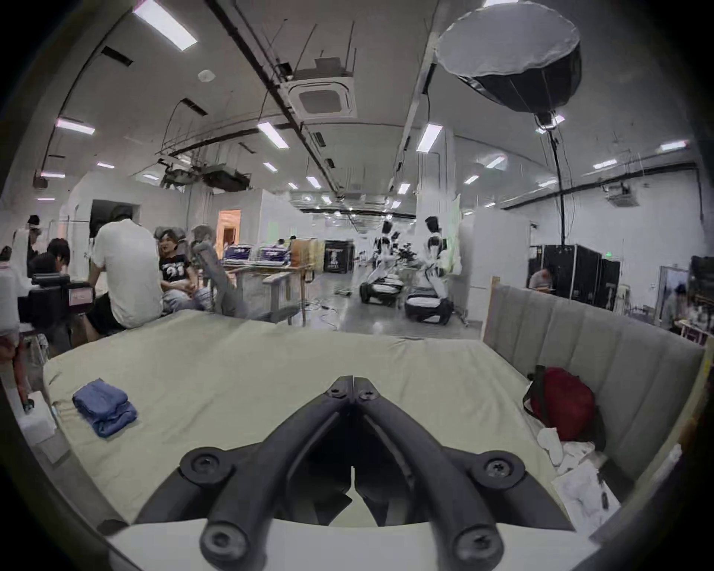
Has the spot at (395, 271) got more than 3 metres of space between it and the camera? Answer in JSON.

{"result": true}

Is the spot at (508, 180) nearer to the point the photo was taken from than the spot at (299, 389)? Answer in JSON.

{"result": false}

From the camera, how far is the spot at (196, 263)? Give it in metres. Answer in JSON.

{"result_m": 1.11}

